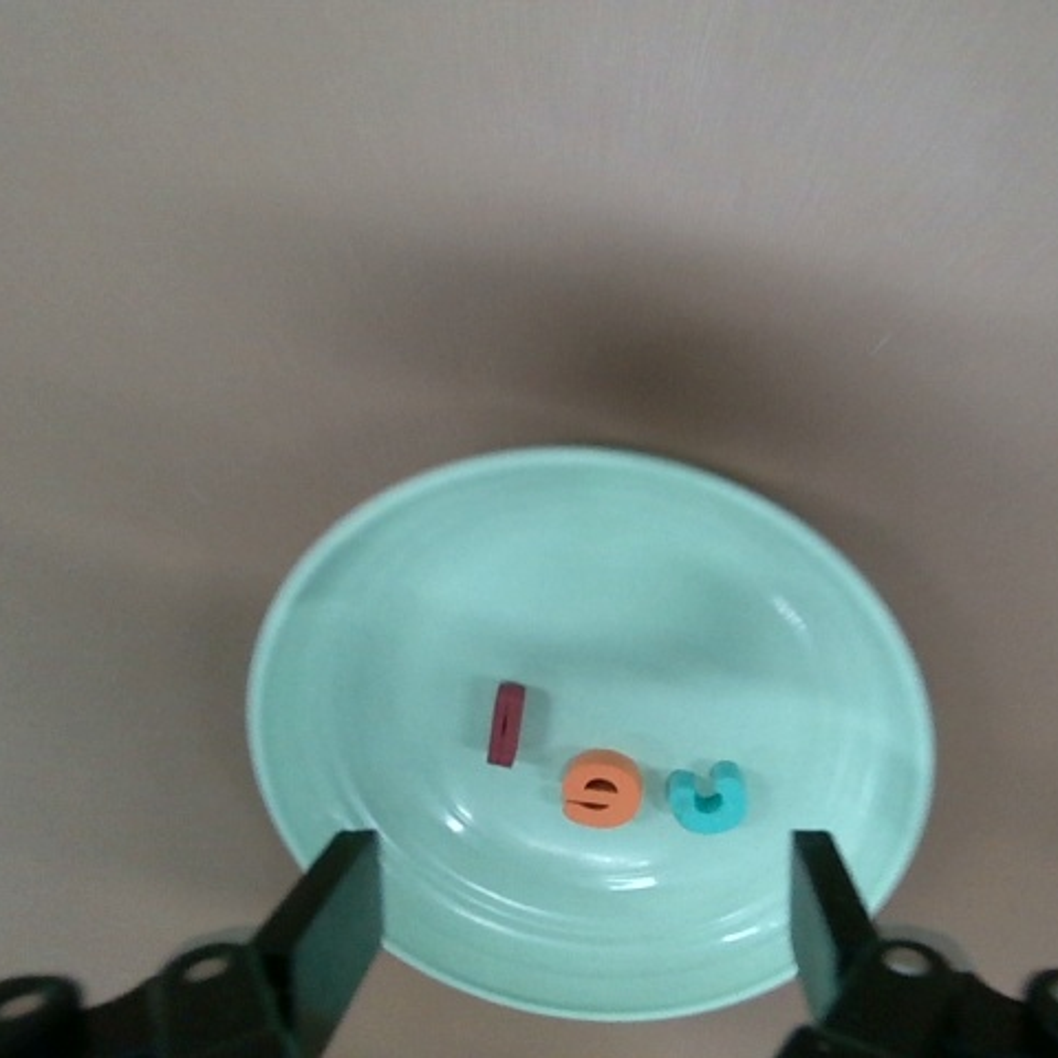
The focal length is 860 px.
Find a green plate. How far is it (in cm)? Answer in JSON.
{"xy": [684, 629], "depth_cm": 25.8}
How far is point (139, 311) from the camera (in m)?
0.24
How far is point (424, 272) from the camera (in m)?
0.23
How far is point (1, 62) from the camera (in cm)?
21.5
